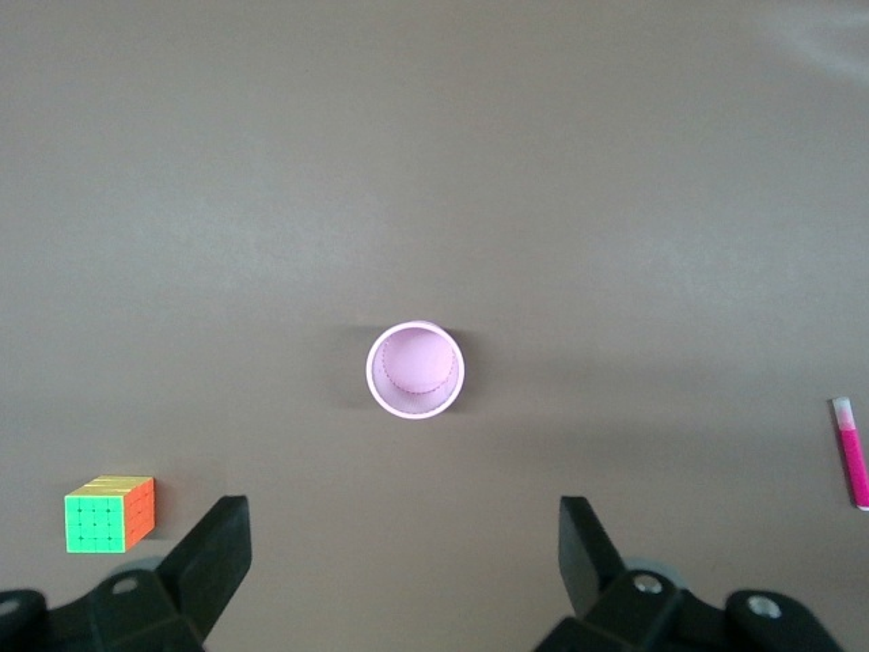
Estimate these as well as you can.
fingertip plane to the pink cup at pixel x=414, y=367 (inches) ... 16.3
